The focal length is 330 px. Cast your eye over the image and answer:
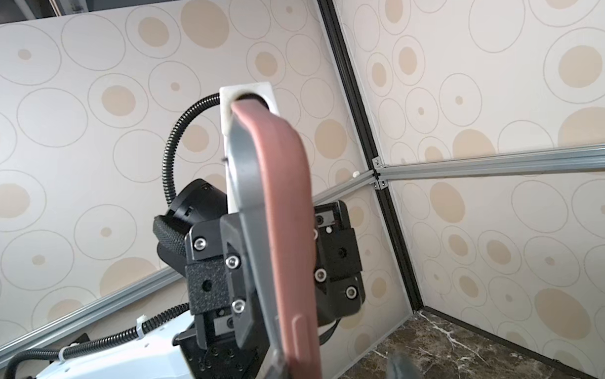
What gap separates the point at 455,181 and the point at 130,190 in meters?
0.716

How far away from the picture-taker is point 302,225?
3.38 inches

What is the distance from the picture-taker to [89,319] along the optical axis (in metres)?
0.693

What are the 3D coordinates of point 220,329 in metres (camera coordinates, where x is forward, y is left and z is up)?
(0.204, 0.047, -0.077)

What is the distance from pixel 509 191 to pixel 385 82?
38.7 cm

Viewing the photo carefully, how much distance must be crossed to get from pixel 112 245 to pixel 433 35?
0.771m

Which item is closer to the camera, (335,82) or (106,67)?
(106,67)

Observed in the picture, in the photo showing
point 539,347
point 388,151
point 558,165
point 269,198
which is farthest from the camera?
point 388,151

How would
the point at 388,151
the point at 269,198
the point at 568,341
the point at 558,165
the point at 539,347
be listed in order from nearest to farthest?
the point at 269,198 → the point at 558,165 → the point at 568,341 → the point at 539,347 → the point at 388,151

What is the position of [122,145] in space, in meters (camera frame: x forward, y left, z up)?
(0.729, 0.364, 0.085)

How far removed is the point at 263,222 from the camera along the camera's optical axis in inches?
3.32

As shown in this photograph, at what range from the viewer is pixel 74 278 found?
702mm

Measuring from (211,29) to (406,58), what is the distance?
0.458m

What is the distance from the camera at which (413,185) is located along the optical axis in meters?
0.875

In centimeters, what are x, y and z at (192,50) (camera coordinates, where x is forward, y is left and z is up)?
(77.8, 24.1, 29.4)

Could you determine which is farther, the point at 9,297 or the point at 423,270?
the point at 423,270

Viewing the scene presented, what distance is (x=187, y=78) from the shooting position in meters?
0.775

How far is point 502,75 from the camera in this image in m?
0.560

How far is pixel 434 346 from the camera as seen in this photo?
823 millimetres

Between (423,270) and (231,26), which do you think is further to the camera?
(423,270)

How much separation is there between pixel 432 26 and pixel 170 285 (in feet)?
2.484

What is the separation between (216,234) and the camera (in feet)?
0.653

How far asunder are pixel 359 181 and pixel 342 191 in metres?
0.063
